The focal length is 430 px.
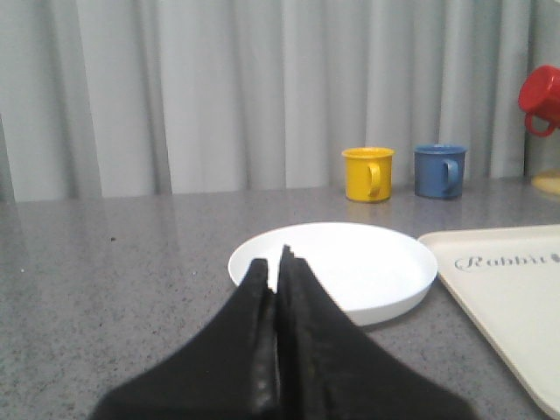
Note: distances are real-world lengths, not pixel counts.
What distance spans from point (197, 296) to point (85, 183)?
47.0 centimetres

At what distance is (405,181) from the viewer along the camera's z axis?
738mm

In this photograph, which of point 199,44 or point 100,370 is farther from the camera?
point 199,44

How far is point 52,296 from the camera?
39.3 cm

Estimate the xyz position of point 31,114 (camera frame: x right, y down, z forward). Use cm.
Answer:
(-40.1, -12.3, 69.8)

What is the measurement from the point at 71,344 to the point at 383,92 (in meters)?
0.57

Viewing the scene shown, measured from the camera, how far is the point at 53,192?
2.452 feet

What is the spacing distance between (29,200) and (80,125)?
164mm

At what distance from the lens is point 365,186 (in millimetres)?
617

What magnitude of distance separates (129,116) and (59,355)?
475mm

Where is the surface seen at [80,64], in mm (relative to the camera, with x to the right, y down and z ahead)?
(-320, -202, 693)

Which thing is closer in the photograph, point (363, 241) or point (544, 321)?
point (544, 321)

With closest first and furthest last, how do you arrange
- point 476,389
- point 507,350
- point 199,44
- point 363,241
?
point 476,389 → point 507,350 → point 363,241 → point 199,44

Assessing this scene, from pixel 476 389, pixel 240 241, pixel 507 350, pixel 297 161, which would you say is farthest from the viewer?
pixel 297 161

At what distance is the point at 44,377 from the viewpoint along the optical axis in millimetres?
281

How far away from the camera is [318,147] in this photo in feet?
2.37

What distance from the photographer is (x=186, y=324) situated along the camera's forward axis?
13.12 inches

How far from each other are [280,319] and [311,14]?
2.102 ft

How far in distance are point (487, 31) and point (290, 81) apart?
323 millimetres

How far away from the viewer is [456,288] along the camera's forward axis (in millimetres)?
342

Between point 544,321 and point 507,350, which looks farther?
point 544,321

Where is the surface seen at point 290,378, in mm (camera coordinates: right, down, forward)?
(2, 38, 88)

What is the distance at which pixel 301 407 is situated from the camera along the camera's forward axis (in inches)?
2.84
